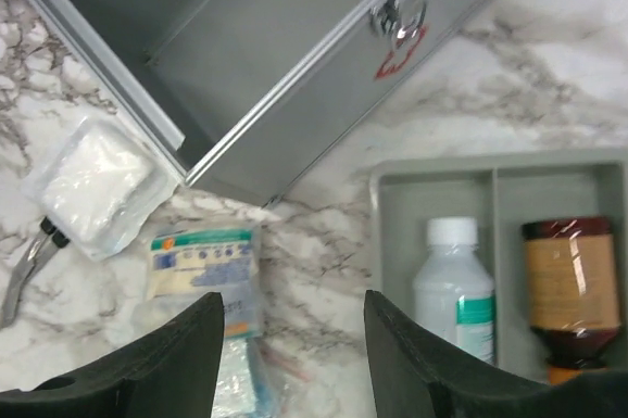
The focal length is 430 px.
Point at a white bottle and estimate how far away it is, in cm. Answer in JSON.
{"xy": [453, 286], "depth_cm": 23.7}
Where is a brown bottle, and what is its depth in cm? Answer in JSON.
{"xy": [569, 252], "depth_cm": 22.4}
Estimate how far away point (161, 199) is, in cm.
32.0
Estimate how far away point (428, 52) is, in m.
0.28
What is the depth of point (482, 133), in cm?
27.5
